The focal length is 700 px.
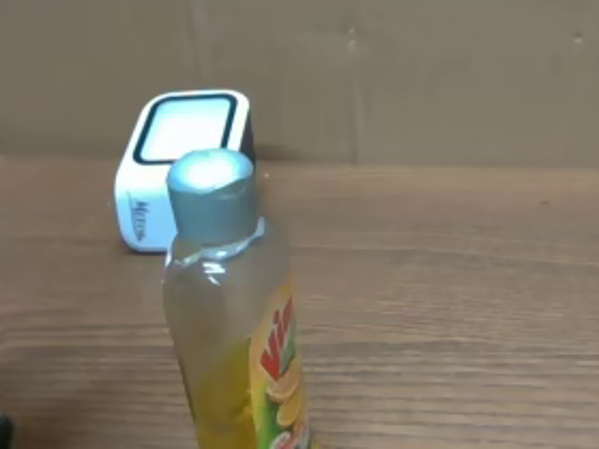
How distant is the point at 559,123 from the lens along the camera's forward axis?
57.8 centimetres

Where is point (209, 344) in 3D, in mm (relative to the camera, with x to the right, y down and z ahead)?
(-32, 44, 265)

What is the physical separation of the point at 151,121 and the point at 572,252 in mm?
336

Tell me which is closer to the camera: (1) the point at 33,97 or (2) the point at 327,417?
(2) the point at 327,417

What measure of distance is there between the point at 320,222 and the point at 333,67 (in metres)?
0.154

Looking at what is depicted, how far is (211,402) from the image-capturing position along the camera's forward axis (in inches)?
10.96

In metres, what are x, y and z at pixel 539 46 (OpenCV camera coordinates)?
(0.200, -0.148, 0.554)

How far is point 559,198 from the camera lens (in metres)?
0.543

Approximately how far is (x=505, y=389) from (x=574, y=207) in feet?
0.727

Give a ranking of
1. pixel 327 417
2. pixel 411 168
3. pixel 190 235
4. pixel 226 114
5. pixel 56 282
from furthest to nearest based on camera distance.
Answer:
pixel 411 168
pixel 226 114
pixel 56 282
pixel 327 417
pixel 190 235

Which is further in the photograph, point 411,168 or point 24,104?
point 24,104

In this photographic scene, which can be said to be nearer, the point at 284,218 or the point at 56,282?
the point at 56,282

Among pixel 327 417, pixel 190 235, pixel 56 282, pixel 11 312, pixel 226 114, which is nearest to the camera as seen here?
pixel 190 235

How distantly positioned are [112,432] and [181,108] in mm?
281

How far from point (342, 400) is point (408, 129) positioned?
0.319 metres

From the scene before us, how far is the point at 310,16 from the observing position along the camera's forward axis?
60.5cm

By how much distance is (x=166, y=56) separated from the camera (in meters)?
0.671

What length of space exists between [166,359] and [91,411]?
0.051m

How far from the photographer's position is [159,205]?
520 millimetres

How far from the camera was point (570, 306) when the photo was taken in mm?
418

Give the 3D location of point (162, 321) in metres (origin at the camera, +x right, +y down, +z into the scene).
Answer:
(-0.086, 0.061, 0.460)

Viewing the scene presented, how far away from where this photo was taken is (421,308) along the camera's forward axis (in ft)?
1.430

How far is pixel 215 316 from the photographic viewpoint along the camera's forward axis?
26.1cm
